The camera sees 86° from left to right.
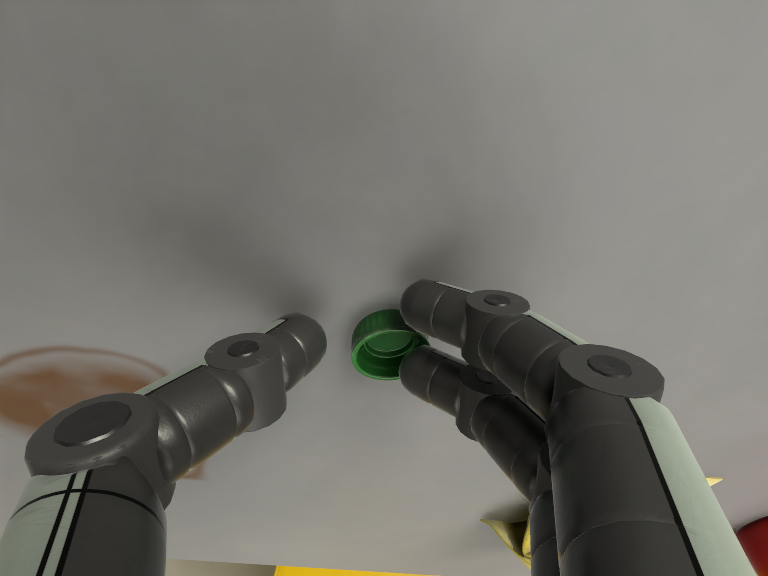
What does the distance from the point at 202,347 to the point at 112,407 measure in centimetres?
6.6

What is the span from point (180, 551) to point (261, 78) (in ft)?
1.04

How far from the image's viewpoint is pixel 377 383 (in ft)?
0.55

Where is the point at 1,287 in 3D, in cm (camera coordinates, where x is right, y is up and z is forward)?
(-11.1, 0.0, 11.9)

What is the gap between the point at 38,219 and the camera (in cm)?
10.5

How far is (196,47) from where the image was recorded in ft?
0.27

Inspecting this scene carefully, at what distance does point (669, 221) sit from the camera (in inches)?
4.86

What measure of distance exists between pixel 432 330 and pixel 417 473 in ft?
0.48

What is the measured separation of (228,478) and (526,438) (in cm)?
17.7

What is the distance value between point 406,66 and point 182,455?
0.09 m

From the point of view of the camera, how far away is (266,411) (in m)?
0.10

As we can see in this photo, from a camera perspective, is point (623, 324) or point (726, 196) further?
point (623, 324)

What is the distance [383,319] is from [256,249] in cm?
4.5

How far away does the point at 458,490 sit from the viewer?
0.25 metres

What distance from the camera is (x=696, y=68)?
94mm

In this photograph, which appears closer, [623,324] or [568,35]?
[568,35]

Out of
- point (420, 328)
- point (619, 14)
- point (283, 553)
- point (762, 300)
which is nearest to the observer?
point (619, 14)

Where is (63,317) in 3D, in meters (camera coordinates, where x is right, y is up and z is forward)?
(-0.101, -0.009, 0.129)

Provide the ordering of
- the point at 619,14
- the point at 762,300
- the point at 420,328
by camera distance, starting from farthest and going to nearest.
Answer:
the point at 762,300, the point at 420,328, the point at 619,14

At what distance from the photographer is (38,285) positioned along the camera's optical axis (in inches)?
4.70

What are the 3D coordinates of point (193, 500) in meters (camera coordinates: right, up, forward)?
(-0.106, -0.118, 0.227)

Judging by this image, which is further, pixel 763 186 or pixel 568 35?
pixel 763 186

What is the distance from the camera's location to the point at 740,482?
0.28m
